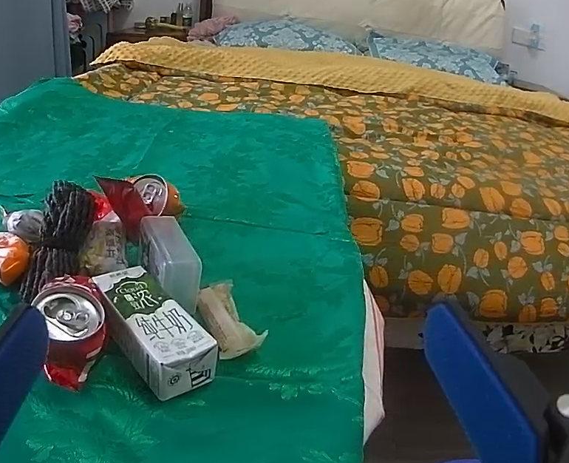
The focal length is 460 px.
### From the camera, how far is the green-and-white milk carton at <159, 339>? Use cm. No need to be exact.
30

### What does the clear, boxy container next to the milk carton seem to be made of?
It seems to be made of translucent plastic.

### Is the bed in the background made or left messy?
The bed is made, with the covers spread out over it.

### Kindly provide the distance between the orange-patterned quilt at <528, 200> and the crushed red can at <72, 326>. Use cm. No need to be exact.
73

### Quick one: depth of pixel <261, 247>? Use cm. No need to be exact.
50

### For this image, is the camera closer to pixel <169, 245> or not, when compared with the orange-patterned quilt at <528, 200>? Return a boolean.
True

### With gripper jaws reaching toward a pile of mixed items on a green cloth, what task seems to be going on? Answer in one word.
Sorting

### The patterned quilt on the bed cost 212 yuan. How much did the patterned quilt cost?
212 yuan

